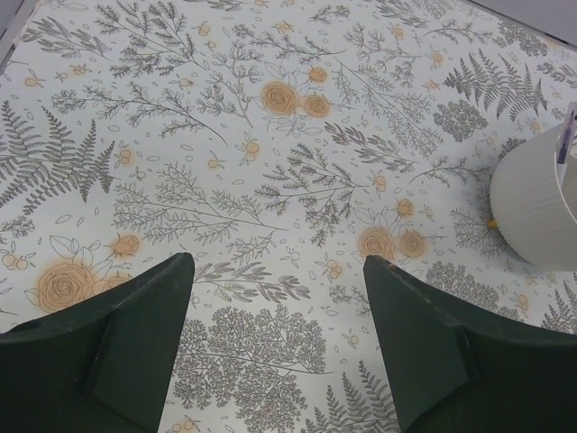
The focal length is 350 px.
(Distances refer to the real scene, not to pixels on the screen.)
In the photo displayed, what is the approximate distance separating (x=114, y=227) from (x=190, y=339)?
115 millimetres

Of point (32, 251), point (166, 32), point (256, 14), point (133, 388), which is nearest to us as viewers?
point (133, 388)

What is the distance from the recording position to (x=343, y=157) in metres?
0.370

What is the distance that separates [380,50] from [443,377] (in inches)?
16.56

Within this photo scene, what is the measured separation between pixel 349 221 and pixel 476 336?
289 mm

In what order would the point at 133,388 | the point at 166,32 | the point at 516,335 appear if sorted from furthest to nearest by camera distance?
1. the point at 166,32
2. the point at 133,388
3. the point at 516,335

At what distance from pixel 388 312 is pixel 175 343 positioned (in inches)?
3.04

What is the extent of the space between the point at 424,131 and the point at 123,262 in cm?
34.3

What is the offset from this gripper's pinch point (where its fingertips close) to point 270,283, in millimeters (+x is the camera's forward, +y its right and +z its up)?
(172, -9, -40)

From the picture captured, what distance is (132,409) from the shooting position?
0.304 feet

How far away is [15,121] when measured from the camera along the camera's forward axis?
0.305 m

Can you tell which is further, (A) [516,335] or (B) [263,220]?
(B) [263,220]

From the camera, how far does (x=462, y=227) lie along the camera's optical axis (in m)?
0.383

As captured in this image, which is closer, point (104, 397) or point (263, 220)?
point (104, 397)

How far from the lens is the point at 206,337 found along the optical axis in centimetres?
29.8

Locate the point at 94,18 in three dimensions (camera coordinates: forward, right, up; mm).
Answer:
(344, -184, 198)

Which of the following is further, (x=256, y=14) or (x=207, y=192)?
(x=256, y=14)

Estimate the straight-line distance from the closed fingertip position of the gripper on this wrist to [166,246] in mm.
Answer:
187

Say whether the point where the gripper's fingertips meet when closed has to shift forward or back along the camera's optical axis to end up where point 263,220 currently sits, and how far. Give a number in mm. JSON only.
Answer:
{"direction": "forward", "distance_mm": 185}

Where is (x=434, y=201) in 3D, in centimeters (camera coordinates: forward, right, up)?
(38.3, 16.6, 2.0)

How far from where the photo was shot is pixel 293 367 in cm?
30.8

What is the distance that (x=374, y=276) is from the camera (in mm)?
138

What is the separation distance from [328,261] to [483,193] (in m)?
0.208

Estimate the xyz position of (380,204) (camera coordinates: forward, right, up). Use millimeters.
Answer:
(367, 103, 16)

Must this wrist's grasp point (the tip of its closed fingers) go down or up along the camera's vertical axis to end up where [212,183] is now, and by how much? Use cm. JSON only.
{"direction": "up", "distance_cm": 5.2}

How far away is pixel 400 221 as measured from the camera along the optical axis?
367 millimetres

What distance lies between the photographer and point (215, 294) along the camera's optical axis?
1.010 feet
